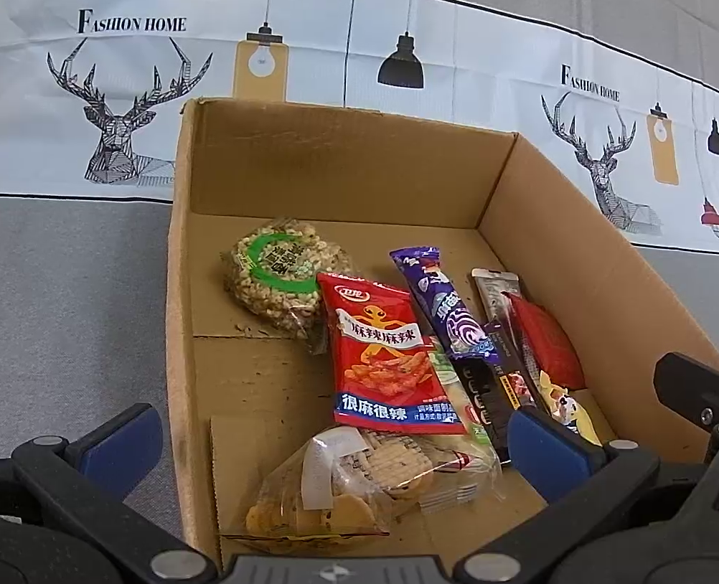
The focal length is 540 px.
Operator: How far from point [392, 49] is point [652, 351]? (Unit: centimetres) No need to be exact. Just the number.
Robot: 45
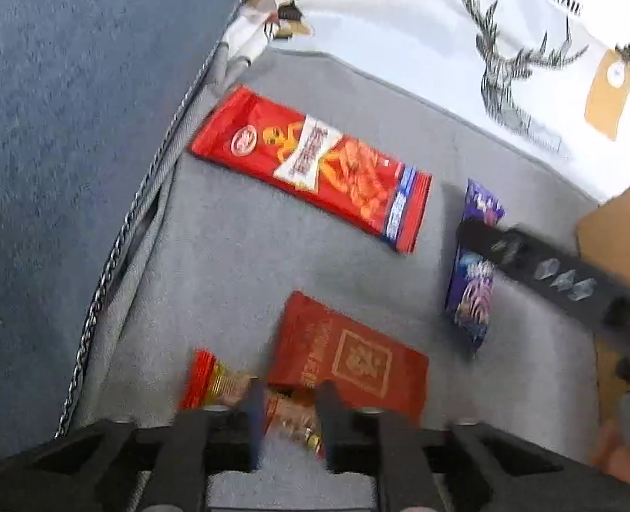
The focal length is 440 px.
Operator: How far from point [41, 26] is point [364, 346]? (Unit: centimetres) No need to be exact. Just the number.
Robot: 18
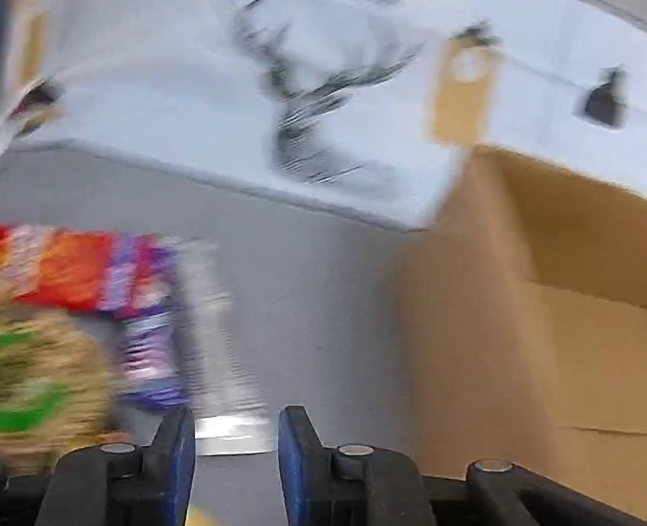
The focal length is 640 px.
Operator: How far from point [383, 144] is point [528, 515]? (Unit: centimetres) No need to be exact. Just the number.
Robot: 52
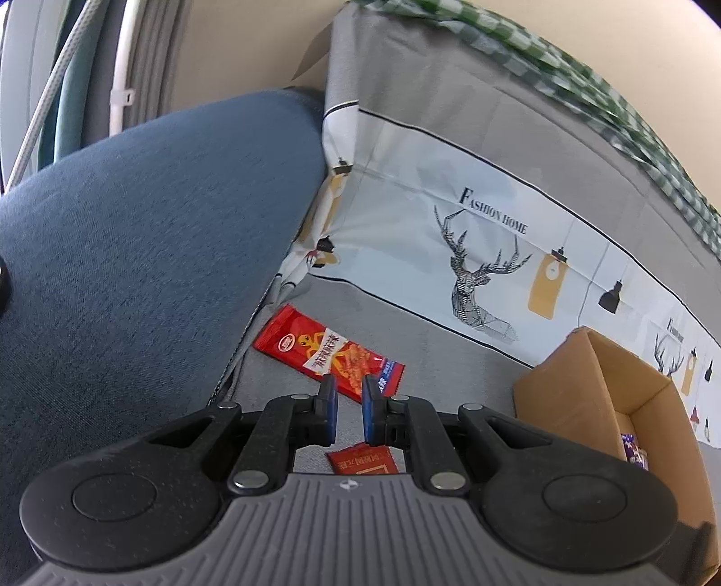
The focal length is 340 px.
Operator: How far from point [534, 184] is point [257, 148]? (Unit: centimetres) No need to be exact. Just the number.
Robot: 44
